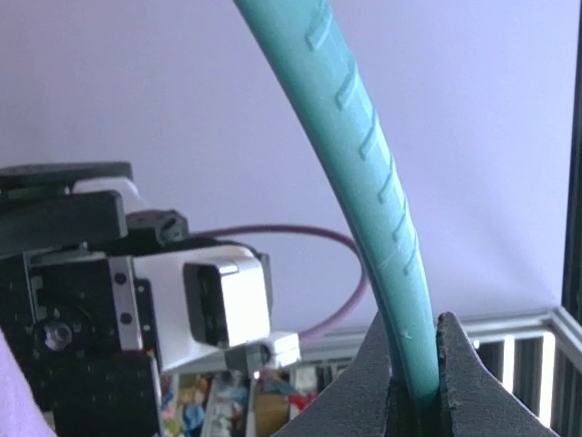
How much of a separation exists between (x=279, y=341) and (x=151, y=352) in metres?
0.063

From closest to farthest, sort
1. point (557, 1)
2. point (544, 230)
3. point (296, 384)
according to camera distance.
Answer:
1. point (557, 1)
2. point (544, 230)
3. point (296, 384)

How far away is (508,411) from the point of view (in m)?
0.084

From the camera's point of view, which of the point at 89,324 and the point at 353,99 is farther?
the point at 89,324

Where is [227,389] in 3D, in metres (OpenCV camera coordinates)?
(-0.559, 1.594, 6.252)

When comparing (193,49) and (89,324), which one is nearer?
(89,324)

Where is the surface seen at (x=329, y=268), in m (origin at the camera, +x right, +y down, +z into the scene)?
(0.053, 0.066, 0.868)

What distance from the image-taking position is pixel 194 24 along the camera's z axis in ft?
2.549

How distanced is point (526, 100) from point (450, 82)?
0.347 ft

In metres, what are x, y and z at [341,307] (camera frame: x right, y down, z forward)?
(0.070, 0.120, 0.881)

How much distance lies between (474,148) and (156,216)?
0.487 metres

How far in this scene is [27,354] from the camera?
34.1 centimetres

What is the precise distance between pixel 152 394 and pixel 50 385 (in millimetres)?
47

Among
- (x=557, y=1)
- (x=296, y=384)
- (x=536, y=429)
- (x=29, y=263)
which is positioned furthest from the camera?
(x=296, y=384)

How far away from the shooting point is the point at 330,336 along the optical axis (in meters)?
0.894

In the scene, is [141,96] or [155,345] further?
[141,96]

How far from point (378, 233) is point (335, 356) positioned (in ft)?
2.733

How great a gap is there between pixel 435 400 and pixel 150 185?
0.760m

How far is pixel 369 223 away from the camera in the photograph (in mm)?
85

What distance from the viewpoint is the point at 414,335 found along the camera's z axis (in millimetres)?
95

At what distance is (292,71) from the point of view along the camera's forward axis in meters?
0.073

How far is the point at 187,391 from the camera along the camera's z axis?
600.8 cm

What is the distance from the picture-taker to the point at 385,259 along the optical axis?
0.291ft
